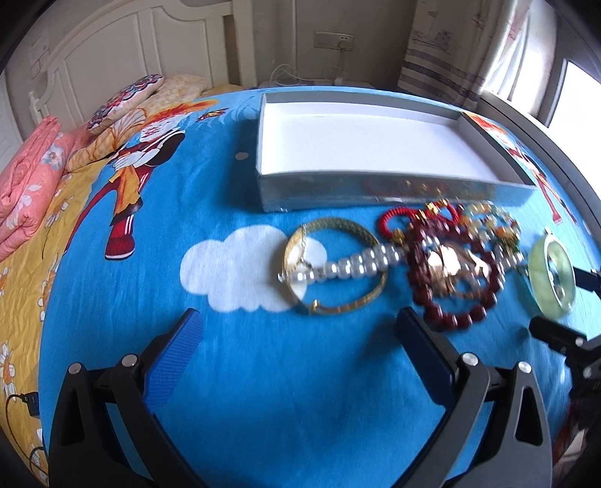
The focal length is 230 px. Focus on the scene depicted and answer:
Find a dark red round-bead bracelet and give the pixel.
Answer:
(456, 278)

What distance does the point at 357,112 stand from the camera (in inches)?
9.78

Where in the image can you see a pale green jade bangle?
[552,278]

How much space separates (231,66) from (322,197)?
1030 mm

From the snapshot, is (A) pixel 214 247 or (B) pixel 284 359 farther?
(A) pixel 214 247

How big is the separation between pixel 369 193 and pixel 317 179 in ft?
0.124

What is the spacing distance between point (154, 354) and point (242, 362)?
0.045 meters

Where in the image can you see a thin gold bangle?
(351, 225)

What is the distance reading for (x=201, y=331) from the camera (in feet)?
0.354

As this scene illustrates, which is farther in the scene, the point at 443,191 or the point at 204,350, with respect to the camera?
the point at 443,191

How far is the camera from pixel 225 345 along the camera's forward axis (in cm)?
10.6

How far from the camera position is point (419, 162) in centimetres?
19.1

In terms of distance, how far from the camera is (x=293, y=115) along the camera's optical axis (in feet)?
0.799

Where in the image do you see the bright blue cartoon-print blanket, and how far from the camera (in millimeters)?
[233, 375], 97 millimeters

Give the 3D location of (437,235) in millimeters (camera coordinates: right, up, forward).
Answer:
(91, 8, 135)

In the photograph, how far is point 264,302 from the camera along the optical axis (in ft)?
0.395

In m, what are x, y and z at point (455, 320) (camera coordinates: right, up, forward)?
(0.085, -0.040, 0.101)

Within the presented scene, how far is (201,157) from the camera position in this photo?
7.94 inches

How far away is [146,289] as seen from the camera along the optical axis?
0.123 meters

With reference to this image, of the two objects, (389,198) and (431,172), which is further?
(431,172)

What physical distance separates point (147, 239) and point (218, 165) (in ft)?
0.301
